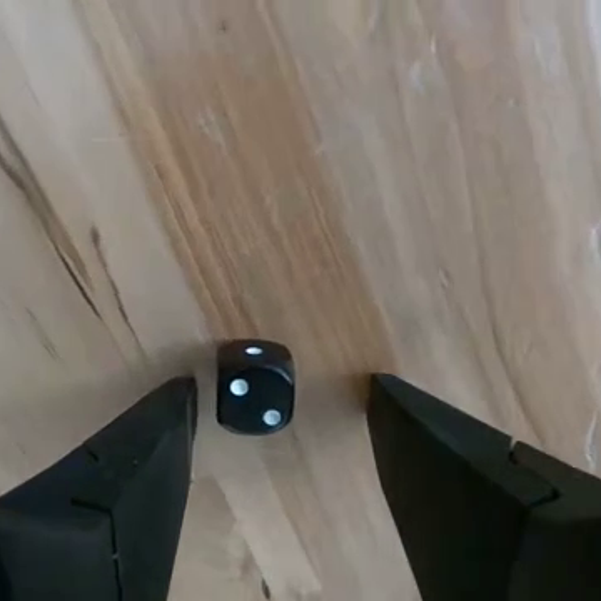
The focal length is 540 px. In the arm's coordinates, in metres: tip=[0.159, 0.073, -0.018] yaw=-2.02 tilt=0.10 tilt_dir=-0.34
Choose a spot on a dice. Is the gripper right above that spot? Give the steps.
Dice: at (256, 373)
Going straight down, the gripper lands at: (289, 391)
Error right in the image ≈ -0.007 m
Error up in the image ≈ 0.008 m
Image right, in the arm's axes = (cos(yaw), sin(yaw)) = (cos(-2.02), sin(-2.02)) = (-0.434, -0.901)
Image up, in the arm's axes = (-sin(yaw), cos(yaw)) = (0.901, -0.434)
Move = error right × image right + error up × image up = -0.007 × (-0.434, -0.901) + 0.008 × (0.901, -0.434) = (0.010, 0.003) m
New position = tip + move = (0.159, 0.073) + (0.010, 0.003) = (0.169, 0.076) m
Length of the move = √(0.010² + 0.003²) = 0.010 m
Lined up (within 0.02 m)? 0.010 < 0.02, so yes
